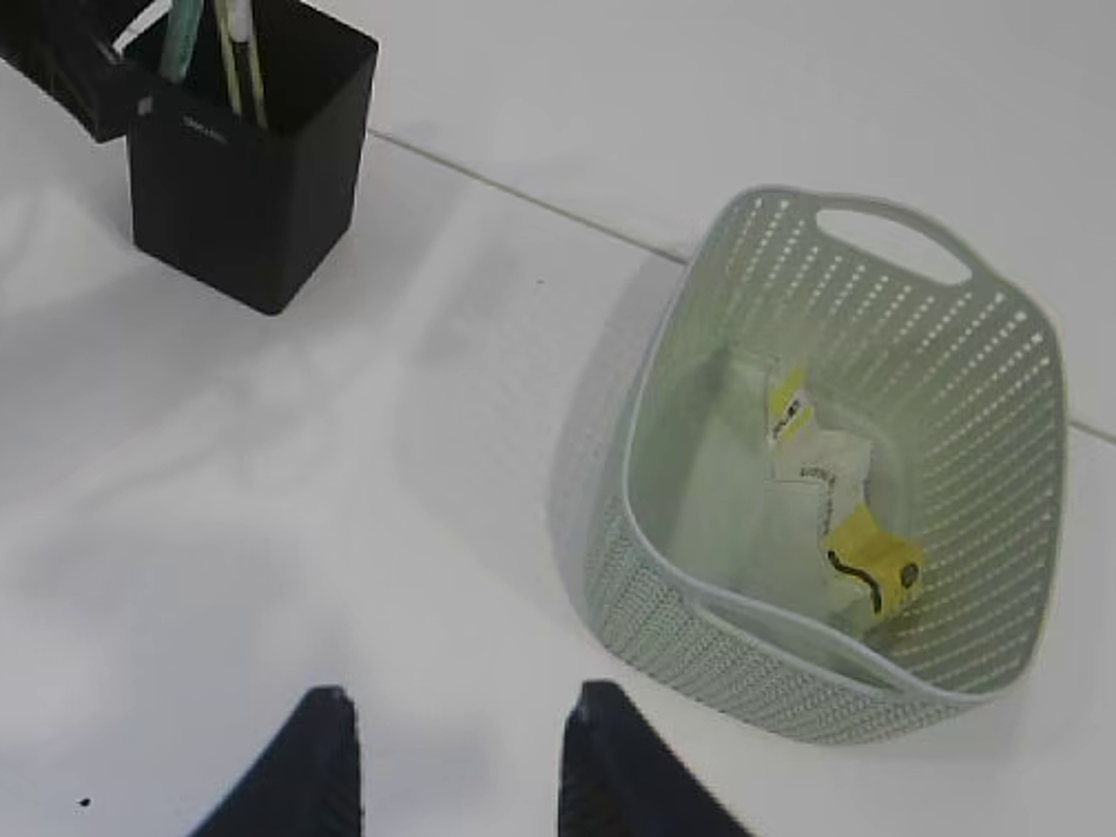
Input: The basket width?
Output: 0.164 m.
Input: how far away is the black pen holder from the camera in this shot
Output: 0.433 m.
